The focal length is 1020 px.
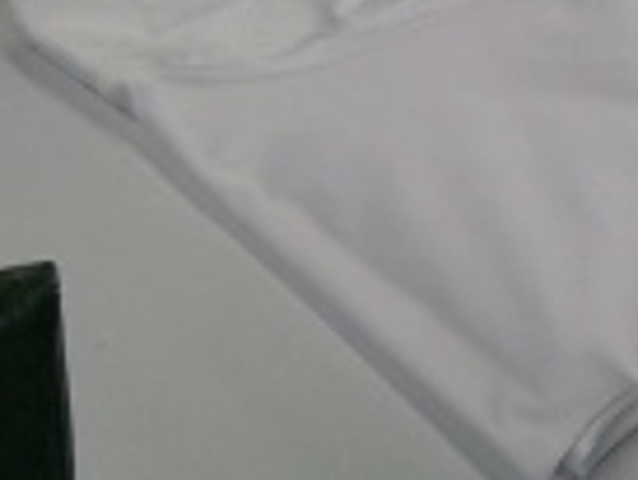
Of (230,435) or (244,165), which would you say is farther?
(244,165)

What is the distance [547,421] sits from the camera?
0.219 meters

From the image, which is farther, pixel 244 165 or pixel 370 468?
pixel 244 165

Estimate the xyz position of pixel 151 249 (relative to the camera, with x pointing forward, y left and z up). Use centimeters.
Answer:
(28.0, 4.4, -0.2)

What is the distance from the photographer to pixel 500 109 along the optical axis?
285 mm

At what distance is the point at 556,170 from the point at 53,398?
21.3 cm

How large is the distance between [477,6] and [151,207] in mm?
116

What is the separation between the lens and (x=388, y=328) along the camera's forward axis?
24.3cm

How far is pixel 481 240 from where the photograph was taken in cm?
25.8

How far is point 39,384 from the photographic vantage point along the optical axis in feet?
0.241

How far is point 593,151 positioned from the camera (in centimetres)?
27.0

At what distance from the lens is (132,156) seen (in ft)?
0.995

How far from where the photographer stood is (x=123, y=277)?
27.6cm

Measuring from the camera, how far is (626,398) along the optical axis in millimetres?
222

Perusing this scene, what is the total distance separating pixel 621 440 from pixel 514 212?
68 millimetres

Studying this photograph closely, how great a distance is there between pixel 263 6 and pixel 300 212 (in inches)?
3.17

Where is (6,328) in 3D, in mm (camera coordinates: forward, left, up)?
(72, 21, -6)

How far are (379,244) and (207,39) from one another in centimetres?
9.4

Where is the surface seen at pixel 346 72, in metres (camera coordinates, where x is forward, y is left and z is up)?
(0.300, -0.009, 0.050)

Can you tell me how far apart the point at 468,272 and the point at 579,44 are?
91mm
